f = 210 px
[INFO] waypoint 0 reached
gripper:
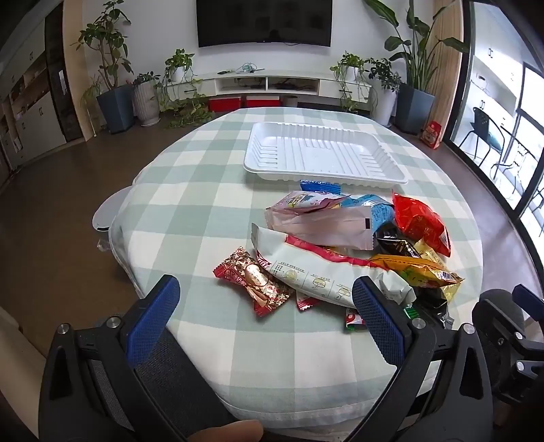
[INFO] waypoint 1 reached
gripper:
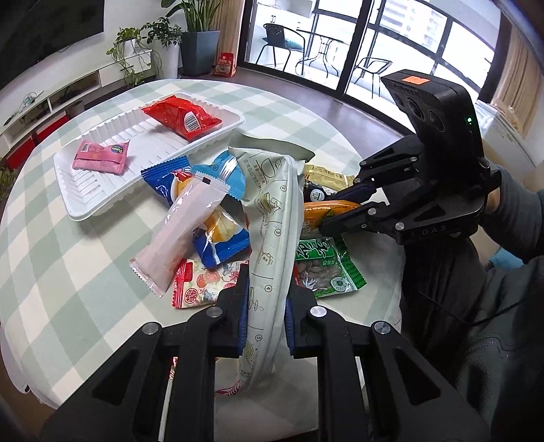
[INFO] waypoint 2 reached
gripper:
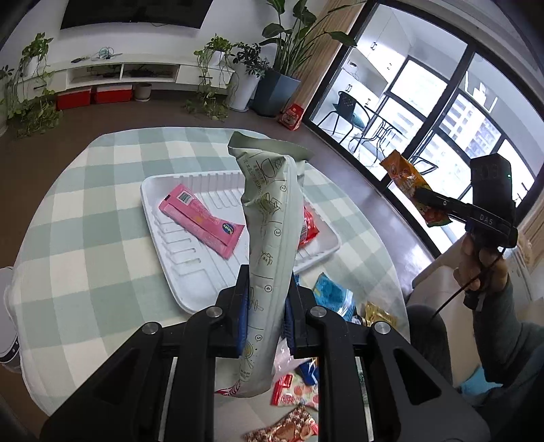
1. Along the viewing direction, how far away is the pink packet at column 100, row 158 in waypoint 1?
0.22 m
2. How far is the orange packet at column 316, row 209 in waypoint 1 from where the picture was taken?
0.18 m
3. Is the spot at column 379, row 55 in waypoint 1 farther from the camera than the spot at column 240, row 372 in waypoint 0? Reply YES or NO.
YES
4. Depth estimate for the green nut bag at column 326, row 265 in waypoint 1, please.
0.19 m
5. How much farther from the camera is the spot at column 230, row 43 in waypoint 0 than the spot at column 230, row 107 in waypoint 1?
1.17 m
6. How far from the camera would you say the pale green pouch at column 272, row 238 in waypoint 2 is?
0.10 m
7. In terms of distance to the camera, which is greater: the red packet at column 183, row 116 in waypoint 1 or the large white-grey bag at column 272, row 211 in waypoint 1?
the red packet
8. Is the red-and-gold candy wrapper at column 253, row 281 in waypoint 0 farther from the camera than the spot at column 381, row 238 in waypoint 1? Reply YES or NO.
NO
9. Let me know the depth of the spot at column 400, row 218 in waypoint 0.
0.23 m
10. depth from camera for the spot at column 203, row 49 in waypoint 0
1.58 m
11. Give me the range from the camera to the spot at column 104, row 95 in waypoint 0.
1.45 m
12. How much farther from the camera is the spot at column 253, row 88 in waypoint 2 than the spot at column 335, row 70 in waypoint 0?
0.31 m
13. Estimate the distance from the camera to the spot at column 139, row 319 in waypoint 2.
0.18 m
